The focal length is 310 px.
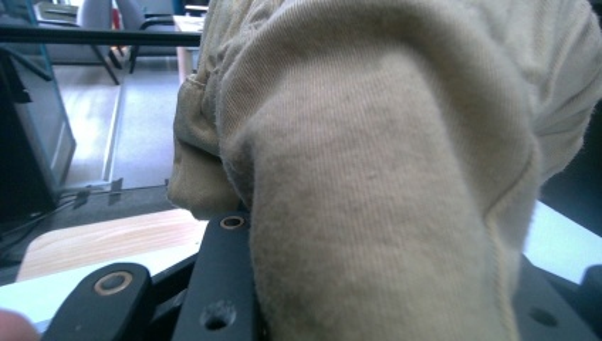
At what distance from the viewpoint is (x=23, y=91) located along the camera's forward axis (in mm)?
1081

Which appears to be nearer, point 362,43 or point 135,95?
point 362,43

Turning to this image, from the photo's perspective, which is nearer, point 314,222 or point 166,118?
point 314,222

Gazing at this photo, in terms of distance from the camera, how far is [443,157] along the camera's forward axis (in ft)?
0.18

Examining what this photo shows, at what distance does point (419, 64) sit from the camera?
0.06m

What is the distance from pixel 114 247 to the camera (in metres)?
0.41

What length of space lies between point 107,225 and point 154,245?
8.8 centimetres

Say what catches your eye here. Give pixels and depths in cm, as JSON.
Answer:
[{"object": "cloth", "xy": [384, 171], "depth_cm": 5.4}]

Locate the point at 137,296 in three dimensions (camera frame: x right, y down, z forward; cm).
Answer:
(-3.4, 2.6, 6.3)

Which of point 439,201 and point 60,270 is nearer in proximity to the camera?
point 439,201

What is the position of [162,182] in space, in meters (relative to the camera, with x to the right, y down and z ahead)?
(-0.740, 0.063, 1.643)

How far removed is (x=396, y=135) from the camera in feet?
0.18

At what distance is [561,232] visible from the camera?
1.636 feet

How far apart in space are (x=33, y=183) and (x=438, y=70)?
5.216ft

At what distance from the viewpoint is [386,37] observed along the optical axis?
2.43 inches

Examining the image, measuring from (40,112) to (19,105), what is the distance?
0.768ft

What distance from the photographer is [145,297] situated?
0.07 m
